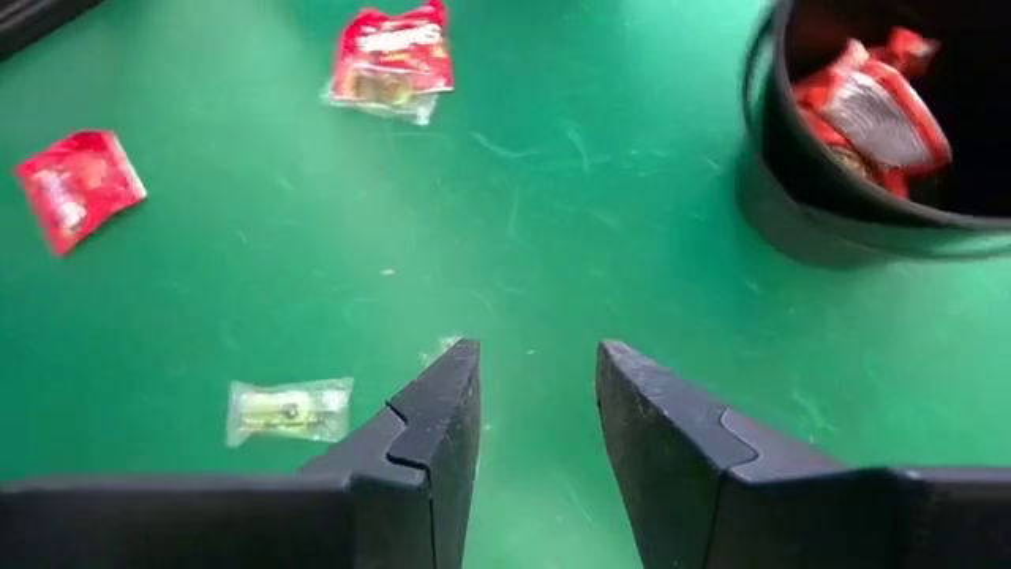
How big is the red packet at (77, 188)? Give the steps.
True size ~ 7.6 cm
Endpoints: (37, 211), (127, 161)
Size in the image = sqrt((127 - 37)**2 + (211 - 161)**2) = 103 px
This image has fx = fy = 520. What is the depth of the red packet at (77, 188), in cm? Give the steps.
Depth = focal length * true size / size in the image = 520 * 7.6 / 103 = 38.4 cm
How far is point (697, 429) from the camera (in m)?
0.068
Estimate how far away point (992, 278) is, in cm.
27.8
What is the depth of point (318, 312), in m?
0.327
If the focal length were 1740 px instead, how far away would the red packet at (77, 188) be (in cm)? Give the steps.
Depth = focal length * true size / size in the image = 1740 * 7.6 / 103 = 128.4 cm
